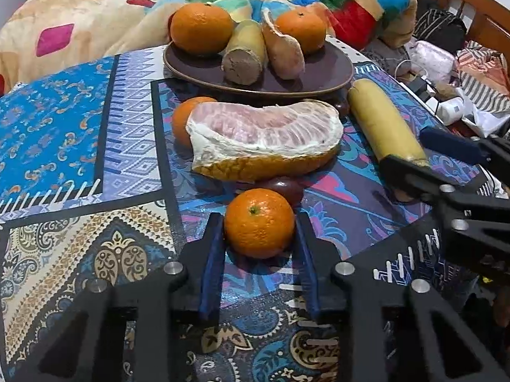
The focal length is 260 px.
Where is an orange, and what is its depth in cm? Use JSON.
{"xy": [259, 223], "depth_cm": 10.5}
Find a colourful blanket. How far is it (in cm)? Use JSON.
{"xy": [102, 13], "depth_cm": 41.6}
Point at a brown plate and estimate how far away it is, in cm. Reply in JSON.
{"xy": [313, 80], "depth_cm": 23.8}
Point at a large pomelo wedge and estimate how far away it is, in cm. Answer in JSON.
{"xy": [266, 137], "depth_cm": 13.6}
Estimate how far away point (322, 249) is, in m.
0.09
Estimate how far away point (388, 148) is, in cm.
16.1
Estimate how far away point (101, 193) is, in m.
0.13
